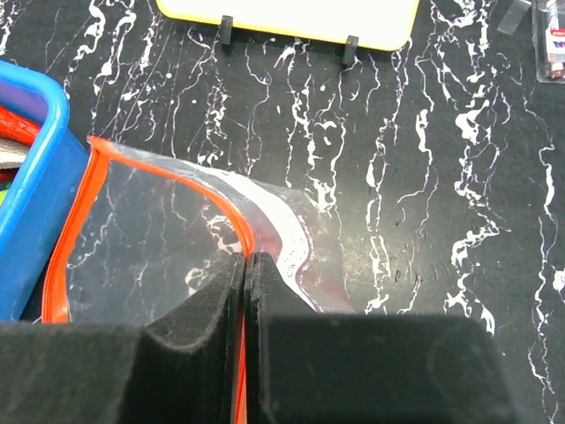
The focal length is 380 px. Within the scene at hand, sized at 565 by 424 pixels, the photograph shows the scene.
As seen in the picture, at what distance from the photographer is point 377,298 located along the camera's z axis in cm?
40.8

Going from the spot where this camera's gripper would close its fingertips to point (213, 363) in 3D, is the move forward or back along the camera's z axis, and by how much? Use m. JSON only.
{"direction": "back", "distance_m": 0.077}

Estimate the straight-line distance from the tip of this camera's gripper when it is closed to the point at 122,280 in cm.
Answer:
14.9

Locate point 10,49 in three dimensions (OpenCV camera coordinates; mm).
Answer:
(-349, -209, 474)

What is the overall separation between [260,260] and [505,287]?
1.230ft

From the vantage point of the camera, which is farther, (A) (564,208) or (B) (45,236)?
(A) (564,208)

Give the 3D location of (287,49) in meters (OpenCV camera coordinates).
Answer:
(0.006, -0.200, 0.473)

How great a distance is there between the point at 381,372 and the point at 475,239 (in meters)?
0.44

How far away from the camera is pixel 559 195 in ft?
1.42

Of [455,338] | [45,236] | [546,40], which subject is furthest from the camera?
[546,40]

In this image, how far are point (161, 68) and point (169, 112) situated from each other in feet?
0.20

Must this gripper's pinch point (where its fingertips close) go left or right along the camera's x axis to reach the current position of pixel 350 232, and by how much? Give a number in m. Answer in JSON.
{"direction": "right", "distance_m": 0.088}

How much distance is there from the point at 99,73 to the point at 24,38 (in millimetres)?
117

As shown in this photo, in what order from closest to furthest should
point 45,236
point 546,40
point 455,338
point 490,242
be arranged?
point 455,338, point 45,236, point 490,242, point 546,40

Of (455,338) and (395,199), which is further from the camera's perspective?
(395,199)

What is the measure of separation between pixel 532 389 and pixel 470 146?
0.26m

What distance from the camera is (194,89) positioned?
461 mm

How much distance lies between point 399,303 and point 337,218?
111 millimetres

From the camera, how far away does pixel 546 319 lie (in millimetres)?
403

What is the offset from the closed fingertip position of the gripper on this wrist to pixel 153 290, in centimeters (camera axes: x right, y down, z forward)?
(-7.3, 3.4, 10.5)

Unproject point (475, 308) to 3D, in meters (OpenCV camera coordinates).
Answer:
(0.202, 0.101, 0.405)

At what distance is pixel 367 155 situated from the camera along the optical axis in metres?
0.44

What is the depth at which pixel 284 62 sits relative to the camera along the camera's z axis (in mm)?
469

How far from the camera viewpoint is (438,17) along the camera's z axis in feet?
1.58

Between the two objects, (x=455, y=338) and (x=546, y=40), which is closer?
(x=455, y=338)

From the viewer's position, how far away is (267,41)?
0.47m

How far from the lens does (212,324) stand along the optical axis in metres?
0.08
